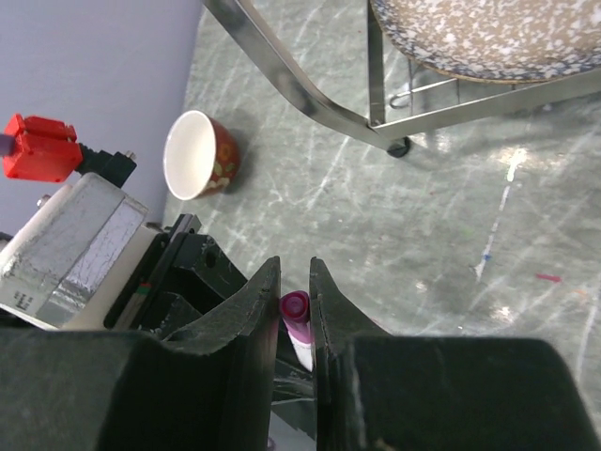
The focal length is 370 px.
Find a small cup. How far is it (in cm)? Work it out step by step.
Position in the image: (201, 157)
Edges: (186, 111), (210, 193)
Span in the image = sqrt((210 - 186)**2 + (193 - 111)**2) = 85 px
Physical span ~ 11.6 cm
Distance from the camera = focal length * physical span / span in the image = 370 * 11.6 / 85 = 50.5 cm
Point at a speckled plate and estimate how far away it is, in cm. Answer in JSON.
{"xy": [503, 41], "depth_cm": 25.4}
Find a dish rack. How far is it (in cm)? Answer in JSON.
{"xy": [237, 16], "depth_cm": 20.0}
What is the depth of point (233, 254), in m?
0.513
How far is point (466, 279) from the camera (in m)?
0.316
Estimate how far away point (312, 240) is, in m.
0.425
